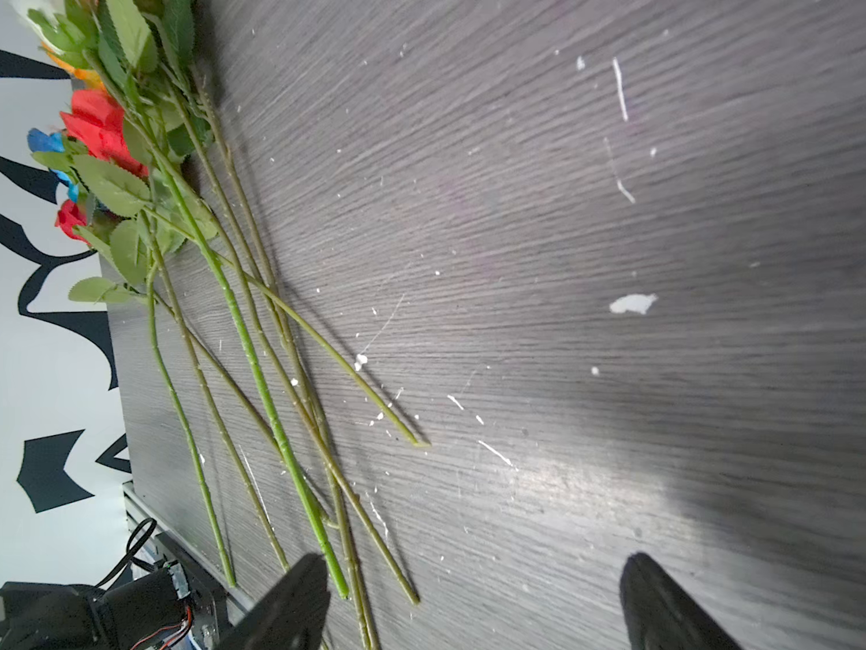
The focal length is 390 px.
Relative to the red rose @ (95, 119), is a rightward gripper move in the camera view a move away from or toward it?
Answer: Away from.
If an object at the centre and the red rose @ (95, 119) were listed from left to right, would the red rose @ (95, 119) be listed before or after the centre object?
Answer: Before.
